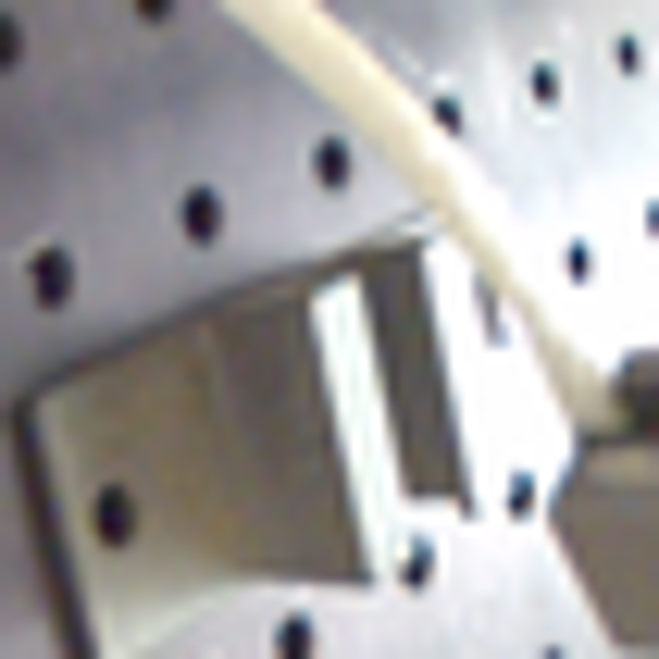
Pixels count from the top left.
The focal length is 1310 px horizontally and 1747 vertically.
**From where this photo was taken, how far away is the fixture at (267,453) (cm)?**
approx. 17.4 cm

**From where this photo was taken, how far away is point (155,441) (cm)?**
approx. 17.4 cm

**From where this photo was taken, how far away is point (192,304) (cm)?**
approx. 18.3 cm

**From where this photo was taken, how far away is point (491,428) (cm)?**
approx. 17.6 cm

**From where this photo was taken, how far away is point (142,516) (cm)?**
approx. 17.2 cm

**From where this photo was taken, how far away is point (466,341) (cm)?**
approx. 17.4 cm

